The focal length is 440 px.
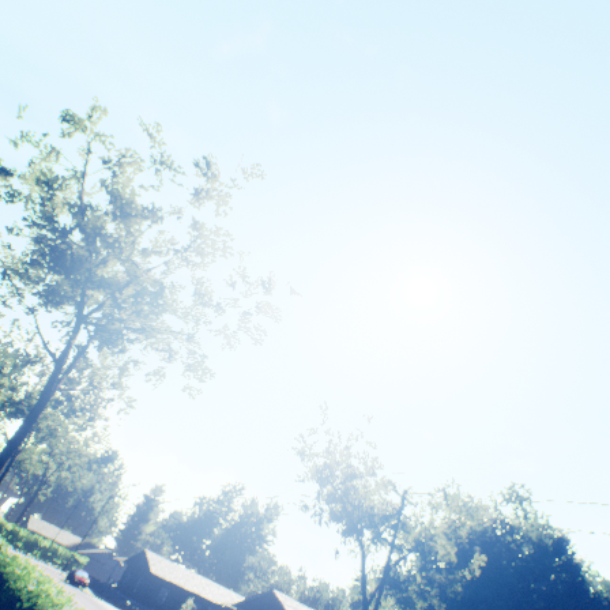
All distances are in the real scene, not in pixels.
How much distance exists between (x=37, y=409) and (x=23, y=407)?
150ft

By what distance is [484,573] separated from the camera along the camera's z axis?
157 ft

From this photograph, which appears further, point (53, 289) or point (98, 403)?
point (53, 289)

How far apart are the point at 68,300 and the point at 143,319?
10.00 meters

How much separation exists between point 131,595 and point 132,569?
5.13 meters

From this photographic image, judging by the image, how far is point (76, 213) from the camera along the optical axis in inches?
902

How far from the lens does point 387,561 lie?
825 inches

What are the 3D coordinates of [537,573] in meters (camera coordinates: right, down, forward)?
(27.10, 31.51, 47.25)

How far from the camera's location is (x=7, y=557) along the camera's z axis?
75.7 ft

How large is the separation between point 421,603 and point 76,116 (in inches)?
1494

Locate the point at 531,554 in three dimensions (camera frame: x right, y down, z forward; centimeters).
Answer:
(2758, 3052, 4946)

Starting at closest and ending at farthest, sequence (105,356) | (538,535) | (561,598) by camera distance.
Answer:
(105,356) → (561,598) → (538,535)

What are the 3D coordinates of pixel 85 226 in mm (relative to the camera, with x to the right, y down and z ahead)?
(-11273, -3852, 23285)

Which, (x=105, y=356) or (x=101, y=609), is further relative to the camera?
(x=101, y=609)

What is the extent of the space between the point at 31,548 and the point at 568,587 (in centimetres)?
8035

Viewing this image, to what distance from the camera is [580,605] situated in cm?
4545

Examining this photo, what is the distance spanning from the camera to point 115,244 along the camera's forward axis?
23.4 meters

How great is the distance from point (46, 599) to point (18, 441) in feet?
36.6

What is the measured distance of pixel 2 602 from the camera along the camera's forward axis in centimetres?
1662

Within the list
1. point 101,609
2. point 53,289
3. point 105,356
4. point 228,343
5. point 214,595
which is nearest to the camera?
point 228,343

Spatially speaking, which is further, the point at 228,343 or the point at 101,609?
the point at 101,609

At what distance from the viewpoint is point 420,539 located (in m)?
31.3

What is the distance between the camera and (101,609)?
37.4 meters
